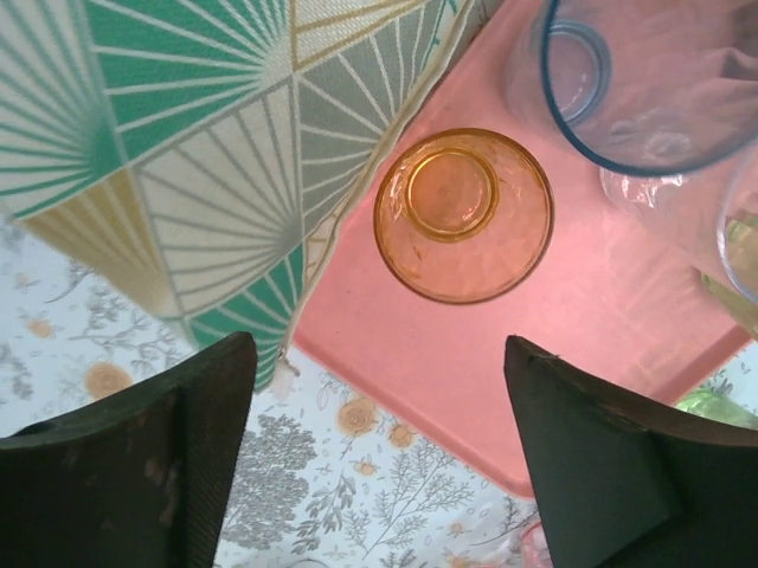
**Question:** The tray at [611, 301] is on the left or the right of the end effector?
A: right
B: left
**Answer:** A

**Question:** how far in front of the tool tip is the tray, along the approach
A: 26 mm
B: 70 mm
C: 117 mm
D: 42 mm
**Answer:** C

